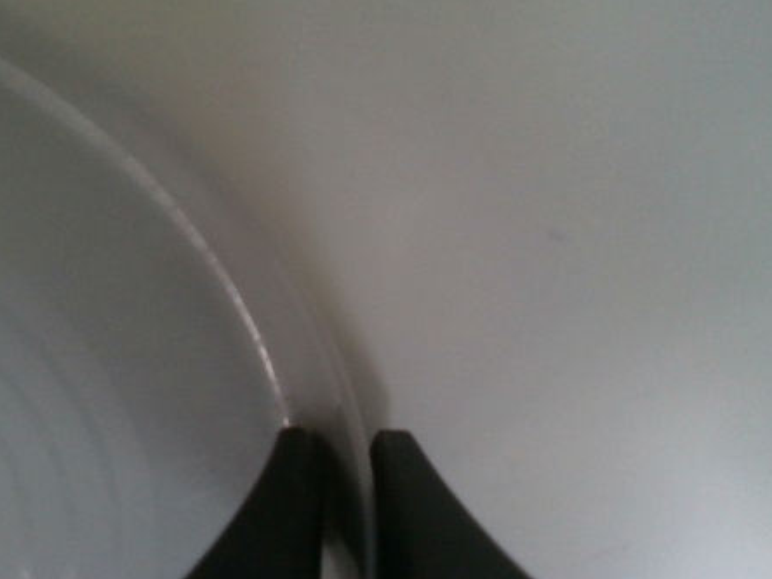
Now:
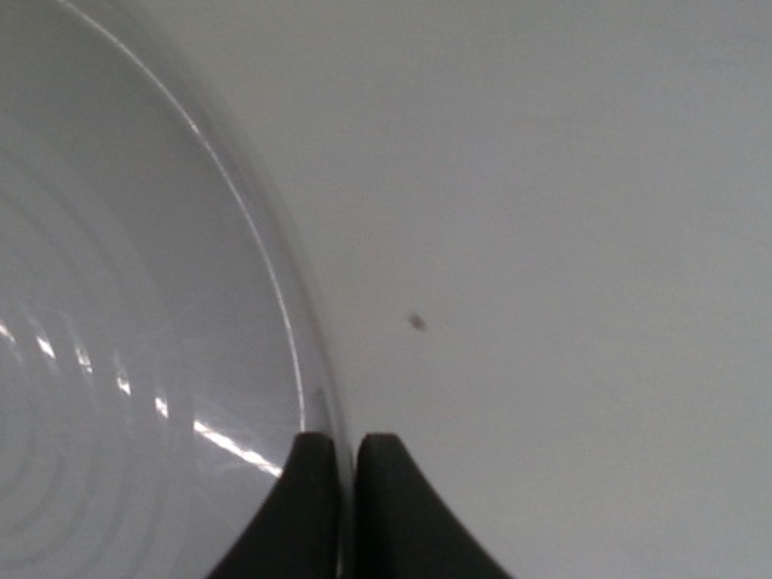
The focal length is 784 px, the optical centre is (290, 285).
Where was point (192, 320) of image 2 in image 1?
out of view
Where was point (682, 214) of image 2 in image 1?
out of view
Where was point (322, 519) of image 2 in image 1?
on the gripper
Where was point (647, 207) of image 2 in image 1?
out of view
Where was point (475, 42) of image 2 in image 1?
out of view
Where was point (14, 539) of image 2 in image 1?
out of view
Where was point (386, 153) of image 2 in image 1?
out of view
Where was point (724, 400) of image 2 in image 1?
out of view
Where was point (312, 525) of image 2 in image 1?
on the gripper
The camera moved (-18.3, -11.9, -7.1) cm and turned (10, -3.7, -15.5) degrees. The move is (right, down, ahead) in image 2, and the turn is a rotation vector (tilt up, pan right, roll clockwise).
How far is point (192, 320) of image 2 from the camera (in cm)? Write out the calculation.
Match in image 1: out of view, so can't triangulate
Depth ≈ 15.4 cm
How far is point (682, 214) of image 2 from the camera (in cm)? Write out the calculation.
Match in image 1: out of view, so can't triangulate
Depth ≈ 17.8 cm
